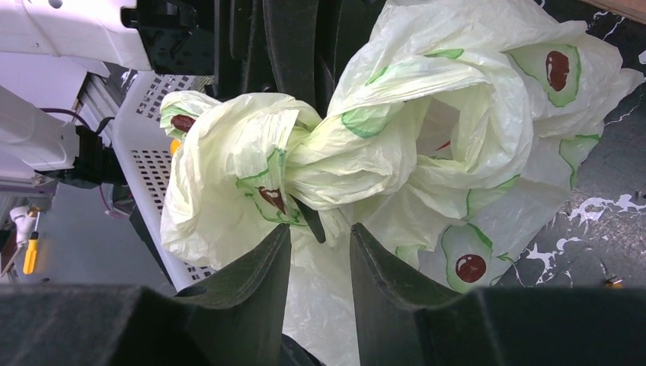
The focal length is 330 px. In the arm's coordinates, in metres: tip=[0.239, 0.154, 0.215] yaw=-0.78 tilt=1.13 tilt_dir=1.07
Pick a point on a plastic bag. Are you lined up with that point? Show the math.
Plastic bag: at (442, 72)
Where the gripper would land if it went straight down: (427, 237)
Gap right in the picture: about 0.062 m
Gap up in the picture: about 0.050 m
Picture right, in the arm's axes = (cos(yaw), sin(yaw)) = (cos(-0.78), sin(-0.78)) = (0.711, -0.703)
Picture up, in the arm's axes = (-sin(yaw), cos(yaw)) = (0.703, 0.711)
Move = gap right * picture right + gap up * picture up = 0.062 * (0.711, -0.703) + 0.050 * (0.703, 0.711) = (0.079, -0.008) m
Target = tip + move = (0.239, 0.154) + (0.079, -0.008) = (0.318, 0.146) m
Distance to move = sqrt(0.079^2 + (-0.008)^2) = 0.079 m
Lined up (within 0.02 m)? 0.079 >= 0.02, so no
